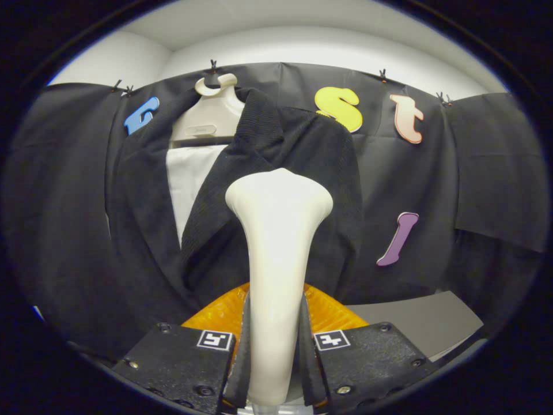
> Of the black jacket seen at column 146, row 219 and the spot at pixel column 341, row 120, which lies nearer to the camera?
the black jacket seen at column 146, row 219
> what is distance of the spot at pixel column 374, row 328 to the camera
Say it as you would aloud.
six centimetres
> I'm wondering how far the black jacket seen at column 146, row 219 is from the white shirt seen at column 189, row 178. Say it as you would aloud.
nine centimetres
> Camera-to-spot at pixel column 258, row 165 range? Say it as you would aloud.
nineteen centimetres
